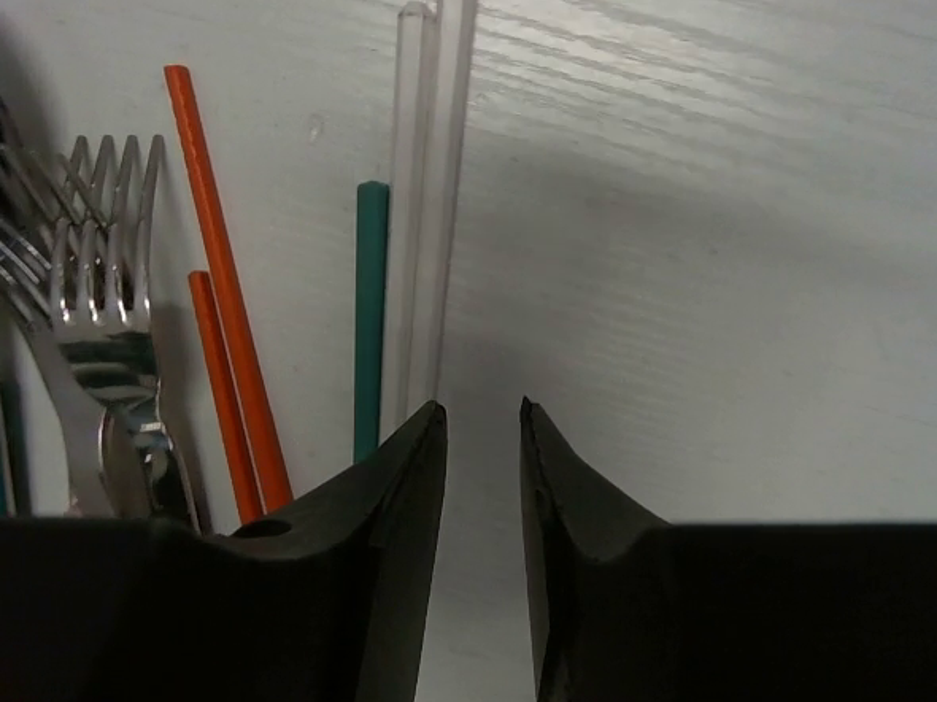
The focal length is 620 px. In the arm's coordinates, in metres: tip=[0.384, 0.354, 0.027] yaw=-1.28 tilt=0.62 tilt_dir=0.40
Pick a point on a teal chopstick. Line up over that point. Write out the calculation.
Teal chopstick: pixel (372, 196)
Where the gripper would land: (488, 399)
Gap right in the image ≈ -0.027 m
Gap up in the image ≈ 0.052 m
Image right, in the arm's axes = (cos(yaw), sin(yaw)) = (cos(-1.28), sin(-1.28)) = (0.287, -0.958)
Image up, in the arm's axes = (-sin(yaw), cos(yaw)) = (0.958, 0.287)
Move = gap right × image right + gap up × image up = -0.027 × (0.287, -0.958) + 0.052 × (0.958, 0.287) = (0.042, 0.041) m
Target = tip + move = (0.384, 0.354) + (0.042, 0.041) = (0.426, 0.395) m
Length of the move = √(0.042² + 0.041²) = 0.059 m
Already lined up (within 0.02 m)? 0.059 ≥ 0.02, so no
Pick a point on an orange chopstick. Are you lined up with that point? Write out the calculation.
Orange chopstick: pixel (270, 462)
Where the gripper would land: (488, 399)
Gap right in the image ≈ -0.059 m
Gap up in the image ≈ -0.020 m
Image right, in the arm's axes = (cos(yaw), sin(yaw)) = (cos(-1.28), sin(-1.28)) = (0.287, -0.958)
Image up, in the arm's axes = (-sin(yaw), cos(yaw)) = (0.958, 0.287)
Move = gap right × image right + gap up × image up = -0.059 × (0.287, -0.958) + (-0.020) × (0.958, 0.287) = (-0.036, 0.051) m
Target = tip + move = (0.384, 0.354) + (-0.036, 0.051) = (0.348, 0.405) m
Length of the move = √((-0.036)² + 0.051²) = 0.062 m
Lined up (within 0.02 m)? 0.062 ≥ 0.02, so no
